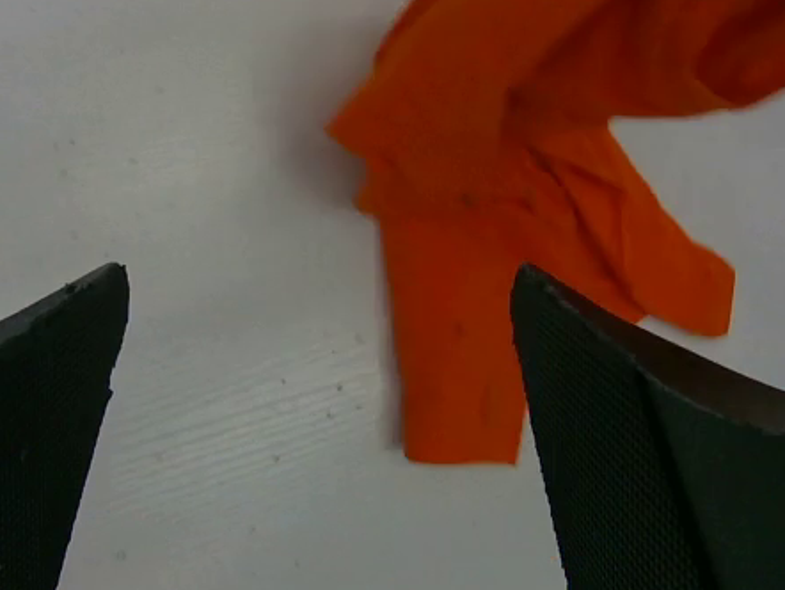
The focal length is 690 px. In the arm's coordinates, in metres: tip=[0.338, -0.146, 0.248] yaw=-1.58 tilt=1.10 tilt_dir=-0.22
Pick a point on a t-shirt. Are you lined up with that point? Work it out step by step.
T-shirt: pixel (569, 151)
Spot straight below the gripper: (158, 329)
Gap right in the image ≈ 0.251 m
Gap up in the image ≈ 0.114 m
Image right, in the arm's axes = (cos(yaw), sin(yaw)) = (cos(-1.58), sin(-1.58)) = (-0.009, -1.000)
Image up, in the arm's axes = (-sin(yaw), cos(yaw)) = (1.000, -0.009)
Move = gap right × image right + gap up × image up = 0.251 × (-0.009, -1.000) + 0.114 × (1.000, -0.009) = (0.112, -0.252) m
Goal = tip + move = (0.338, -0.146) + (0.112, -0.252) = (0.450, -0.398) m
Length of the move = √(0.112² + (-0.252)²) = 0.276 m
Lined up (within 0.02 m)? 0.276 ≥ 0.02, so no
